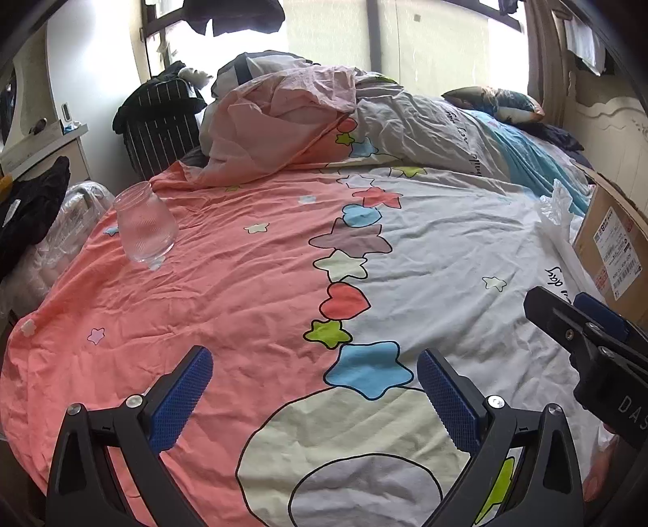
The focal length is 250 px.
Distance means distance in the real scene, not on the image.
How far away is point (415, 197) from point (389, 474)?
0.386m

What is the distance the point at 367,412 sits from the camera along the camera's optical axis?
164mm

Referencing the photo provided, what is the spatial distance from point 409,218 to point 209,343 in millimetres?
301

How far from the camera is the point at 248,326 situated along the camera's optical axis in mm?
222

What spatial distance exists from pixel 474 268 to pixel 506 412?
0.243 metres

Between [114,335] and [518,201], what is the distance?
73.0 centimetres

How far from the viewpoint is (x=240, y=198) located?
38.8 cm

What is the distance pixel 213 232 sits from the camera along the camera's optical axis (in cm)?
33.7

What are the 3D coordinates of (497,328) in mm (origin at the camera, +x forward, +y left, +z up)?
(193, -178, -49)

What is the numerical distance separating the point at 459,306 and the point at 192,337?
0.870 ft

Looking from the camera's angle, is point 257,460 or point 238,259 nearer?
point 257,460

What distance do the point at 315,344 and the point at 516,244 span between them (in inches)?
12.92

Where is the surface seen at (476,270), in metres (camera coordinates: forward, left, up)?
(0.251, -0.192, 0.008)

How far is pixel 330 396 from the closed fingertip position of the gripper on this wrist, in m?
0.073

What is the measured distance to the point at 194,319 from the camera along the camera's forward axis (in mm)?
231

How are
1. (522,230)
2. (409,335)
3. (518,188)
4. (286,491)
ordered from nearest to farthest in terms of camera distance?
(286,491) → (409,335) → (522,230) → (518,188)

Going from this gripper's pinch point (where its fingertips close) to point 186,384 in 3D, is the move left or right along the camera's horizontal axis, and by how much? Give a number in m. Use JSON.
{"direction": "left", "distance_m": 0.050}

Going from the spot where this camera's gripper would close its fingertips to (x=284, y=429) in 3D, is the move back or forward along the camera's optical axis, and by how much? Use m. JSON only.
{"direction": "forward", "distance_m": 0.028}

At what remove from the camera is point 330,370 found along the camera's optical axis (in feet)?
0.625

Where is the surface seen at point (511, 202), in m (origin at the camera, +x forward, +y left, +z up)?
(0.380, -0.407, 0.157)

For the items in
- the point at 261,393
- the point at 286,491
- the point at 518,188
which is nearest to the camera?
the point at 286,491

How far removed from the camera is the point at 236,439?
151 mm

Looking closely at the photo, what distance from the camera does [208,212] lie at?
38.1cm

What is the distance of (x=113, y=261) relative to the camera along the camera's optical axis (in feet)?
0.964

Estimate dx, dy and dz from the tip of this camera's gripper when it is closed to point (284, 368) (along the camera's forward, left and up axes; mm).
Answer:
(64, 25, -39)

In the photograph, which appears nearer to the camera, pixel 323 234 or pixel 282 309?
pixel 282 309

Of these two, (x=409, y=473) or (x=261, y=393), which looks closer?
(x=409, y=473)
